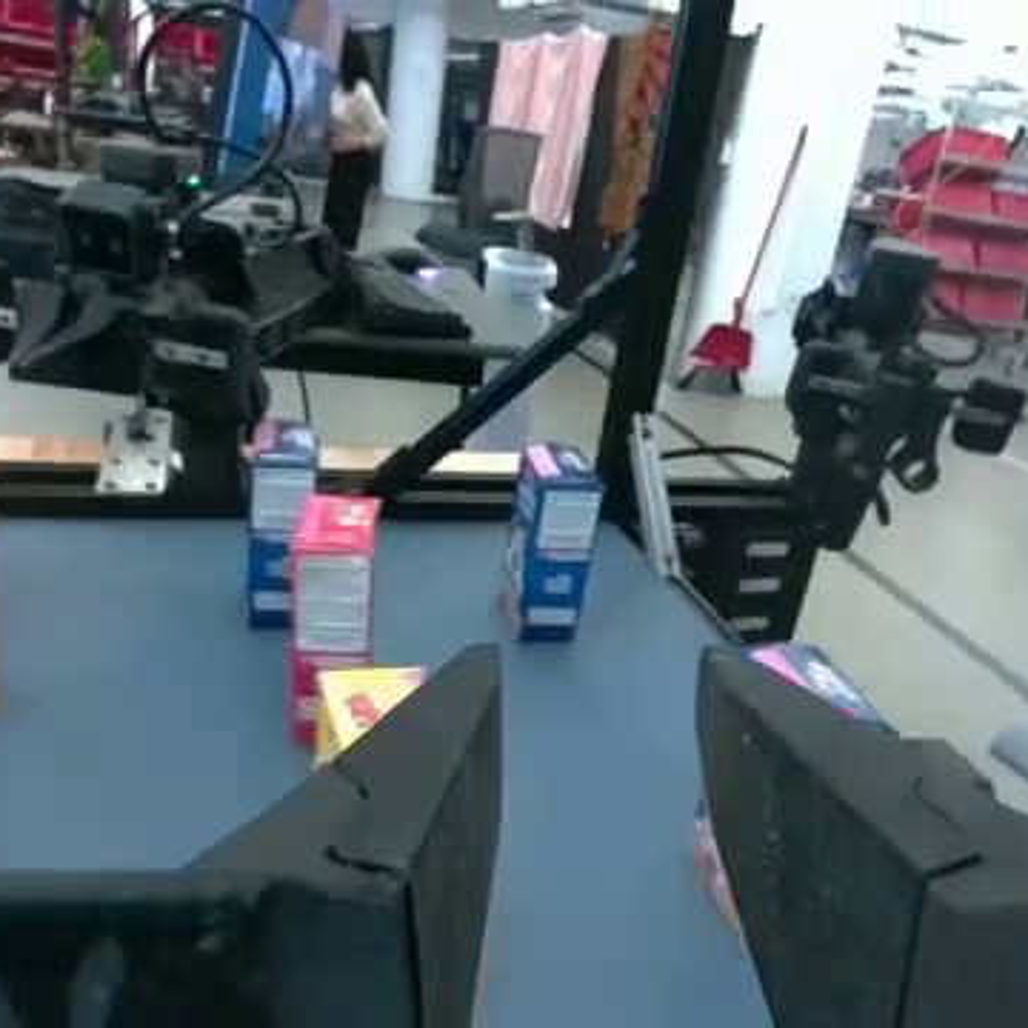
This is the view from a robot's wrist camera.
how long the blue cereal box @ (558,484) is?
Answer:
13.5 cm
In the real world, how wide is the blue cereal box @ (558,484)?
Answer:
6.0 cm
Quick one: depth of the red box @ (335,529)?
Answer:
47.4 cm
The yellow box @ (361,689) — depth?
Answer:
34.6 cm
